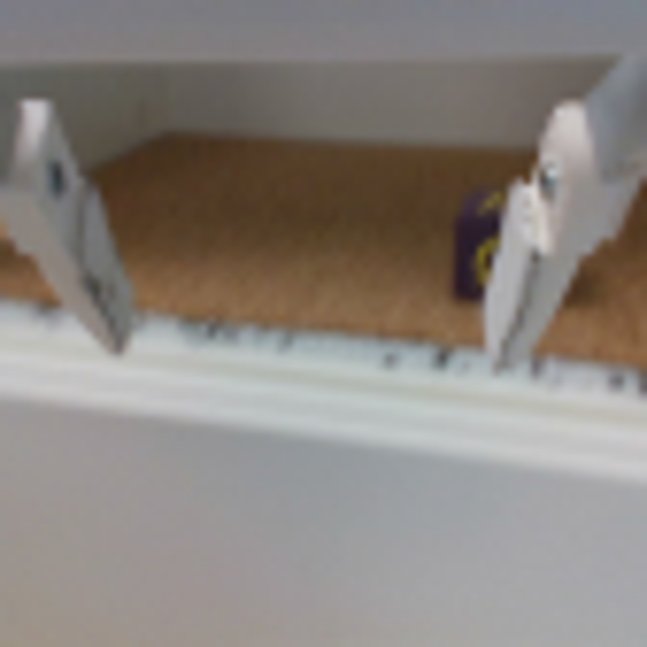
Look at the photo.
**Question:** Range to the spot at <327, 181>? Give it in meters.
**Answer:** 0.444

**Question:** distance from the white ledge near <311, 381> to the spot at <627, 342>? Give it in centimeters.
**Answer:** 10.2

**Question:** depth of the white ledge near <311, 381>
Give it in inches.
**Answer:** 10.3

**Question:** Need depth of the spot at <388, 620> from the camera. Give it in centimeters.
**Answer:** 27.1

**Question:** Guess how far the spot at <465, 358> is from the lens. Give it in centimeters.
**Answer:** 26.7

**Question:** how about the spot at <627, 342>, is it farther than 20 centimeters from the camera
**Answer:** yes

